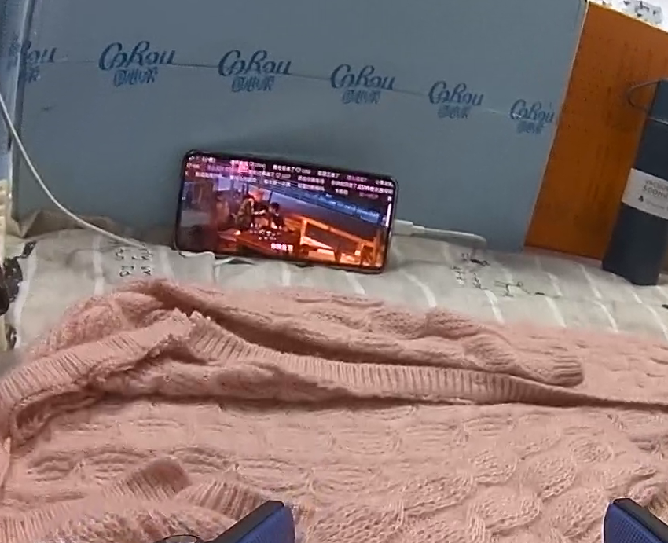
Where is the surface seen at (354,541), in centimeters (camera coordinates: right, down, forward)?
(0.4, 7.5, 15.1)

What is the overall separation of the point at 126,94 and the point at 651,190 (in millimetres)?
487

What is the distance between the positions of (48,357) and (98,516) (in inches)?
3.11

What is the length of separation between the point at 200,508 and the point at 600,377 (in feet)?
0.716

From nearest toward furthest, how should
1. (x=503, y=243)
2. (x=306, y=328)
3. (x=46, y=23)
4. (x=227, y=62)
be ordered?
(x=306, y=328)
(x=46, y=23)
(x=227, y=62)
(x=503, y=243)

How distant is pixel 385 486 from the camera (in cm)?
18.4

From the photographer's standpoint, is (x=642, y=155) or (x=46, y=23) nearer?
(x=46, y=23)

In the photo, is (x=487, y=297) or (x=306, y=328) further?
(x=487, y=297)

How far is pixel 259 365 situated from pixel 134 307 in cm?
6.3

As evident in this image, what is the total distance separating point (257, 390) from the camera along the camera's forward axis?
0.756 feet

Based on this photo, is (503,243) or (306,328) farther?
(503,243)

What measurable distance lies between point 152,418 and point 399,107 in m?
0.341

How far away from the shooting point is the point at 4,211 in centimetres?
33.6

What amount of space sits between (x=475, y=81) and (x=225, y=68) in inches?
8.40

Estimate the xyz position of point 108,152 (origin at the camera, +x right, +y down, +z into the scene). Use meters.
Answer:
(-0.164, -0.089, 0.397)

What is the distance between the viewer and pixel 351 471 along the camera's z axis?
19.4 centimetres

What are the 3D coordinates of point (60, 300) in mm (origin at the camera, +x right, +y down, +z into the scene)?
(-153, 11, 301)

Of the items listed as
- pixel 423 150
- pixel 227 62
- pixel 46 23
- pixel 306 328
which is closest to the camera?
pixel 306 328

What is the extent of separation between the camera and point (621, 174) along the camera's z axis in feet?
1.938

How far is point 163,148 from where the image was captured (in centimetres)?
41.0

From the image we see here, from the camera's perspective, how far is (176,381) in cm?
21.8

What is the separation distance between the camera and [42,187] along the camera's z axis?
384mm

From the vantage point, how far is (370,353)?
25.9cm
